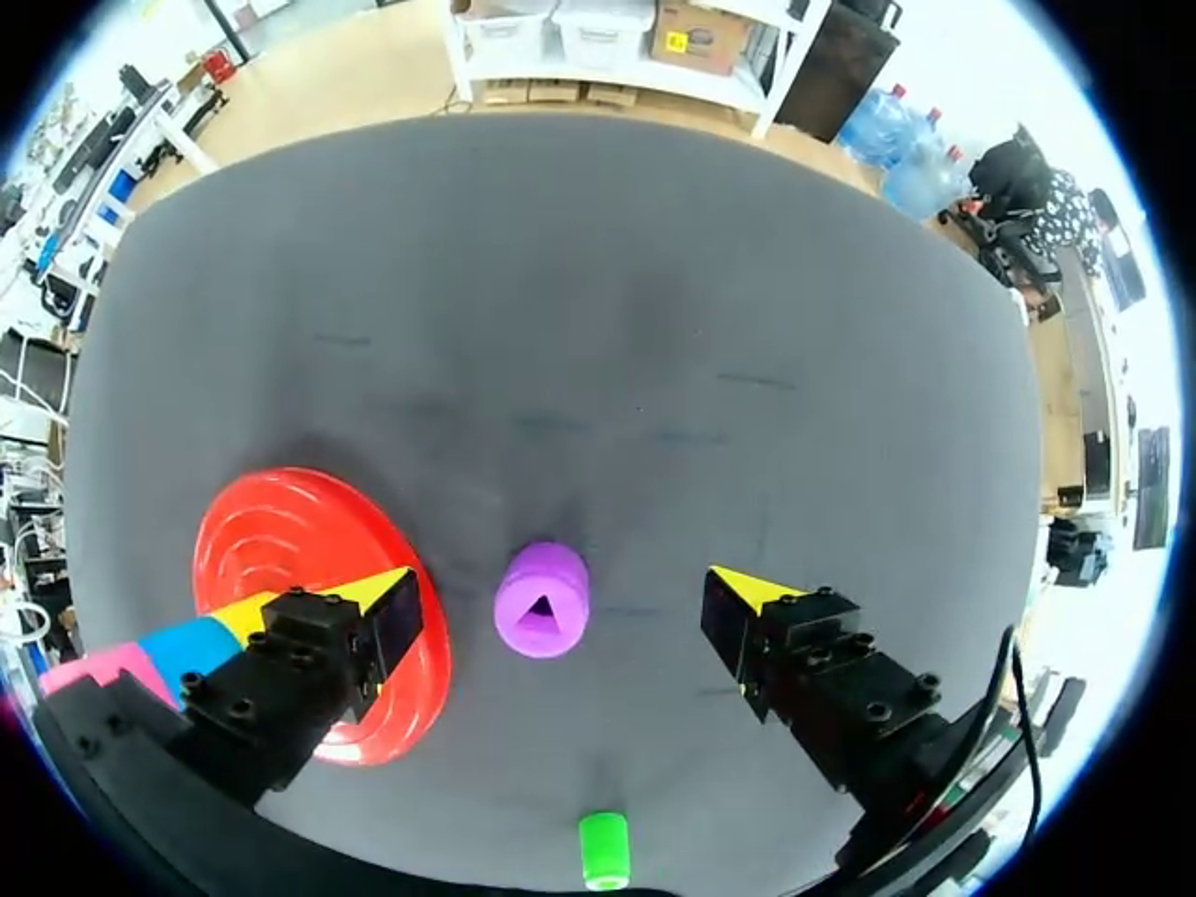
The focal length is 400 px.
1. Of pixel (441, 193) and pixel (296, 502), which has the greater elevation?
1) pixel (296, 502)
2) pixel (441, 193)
1) pixel (296, 502)
